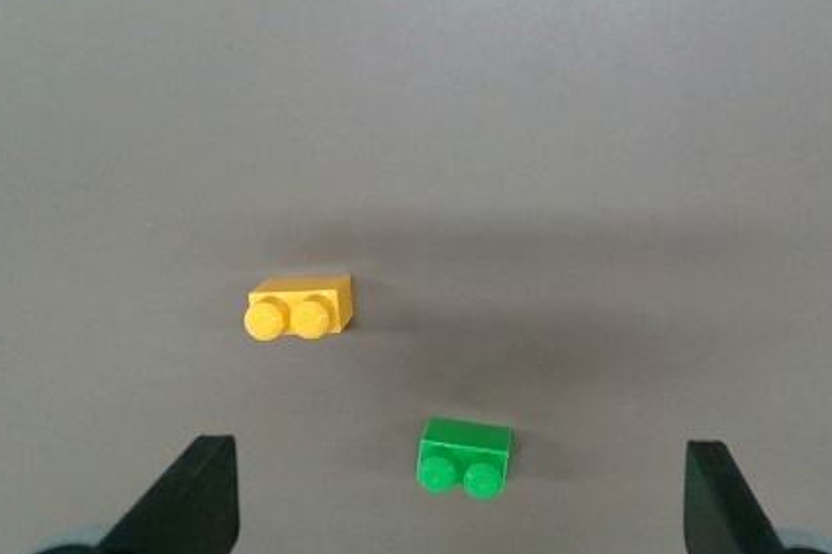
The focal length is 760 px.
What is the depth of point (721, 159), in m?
0.534
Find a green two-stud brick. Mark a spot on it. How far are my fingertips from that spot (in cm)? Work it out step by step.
Where the fingertips would meet: pixel (465, 455), depth ≈ 16.4 cm
Green two-stud brick: pixel (466, 459), depth ≈ 52.7 cm
Forward = object depth − fingertip depth = 52.7 − 16.4 = 36.3 cm
Right of the fingertips ≈ -2.2 cm
Down from the fingertips ≈ 14.0 cm
Distance = √(forward² + right² + down²) = √(36.3² + (-2.2)² + 14.0²) = 39.0 cm
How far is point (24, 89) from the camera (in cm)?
54.4
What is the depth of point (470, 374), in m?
0.562
